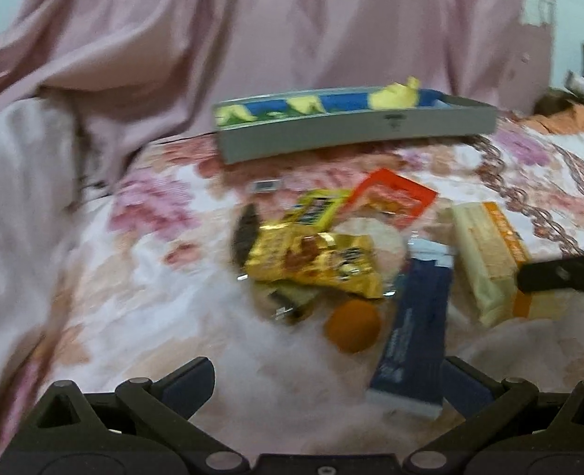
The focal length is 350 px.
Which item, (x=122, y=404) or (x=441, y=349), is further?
(x=441, y=349)

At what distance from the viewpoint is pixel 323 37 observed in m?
0.595

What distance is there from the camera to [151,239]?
345 millimetres

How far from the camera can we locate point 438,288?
245mm

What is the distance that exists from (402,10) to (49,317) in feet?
2.566

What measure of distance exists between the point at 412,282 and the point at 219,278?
0.546 ft

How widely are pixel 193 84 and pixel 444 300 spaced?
1.640ft

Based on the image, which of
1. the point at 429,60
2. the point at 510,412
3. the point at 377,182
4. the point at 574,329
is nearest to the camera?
the point at 510,412

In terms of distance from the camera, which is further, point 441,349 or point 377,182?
point 377,182

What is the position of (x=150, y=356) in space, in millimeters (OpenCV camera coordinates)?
(-106, 83, 231)

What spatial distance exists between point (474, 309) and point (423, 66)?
26.38 inches

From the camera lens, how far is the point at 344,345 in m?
0.231

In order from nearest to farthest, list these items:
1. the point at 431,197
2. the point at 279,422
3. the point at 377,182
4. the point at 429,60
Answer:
the point at 279,422 → the point at 431,197 → the point at 377,182 → the point at 429,60

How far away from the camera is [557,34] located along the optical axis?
28.80 inches

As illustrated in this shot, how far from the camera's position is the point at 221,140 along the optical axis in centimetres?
32.3

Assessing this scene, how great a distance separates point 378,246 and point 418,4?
64.6 centimetres

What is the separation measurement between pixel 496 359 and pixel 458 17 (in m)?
0.803

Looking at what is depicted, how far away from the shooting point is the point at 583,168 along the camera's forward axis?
40.0cm

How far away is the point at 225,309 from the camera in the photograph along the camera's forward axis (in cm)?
27.0

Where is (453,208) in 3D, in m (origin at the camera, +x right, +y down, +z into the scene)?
(0.149, -0.030, 0.301)

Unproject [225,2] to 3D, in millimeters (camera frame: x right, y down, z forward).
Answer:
(-117, -384, 467)

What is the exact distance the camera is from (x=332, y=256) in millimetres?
264

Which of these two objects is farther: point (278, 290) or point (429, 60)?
point (429, 60)
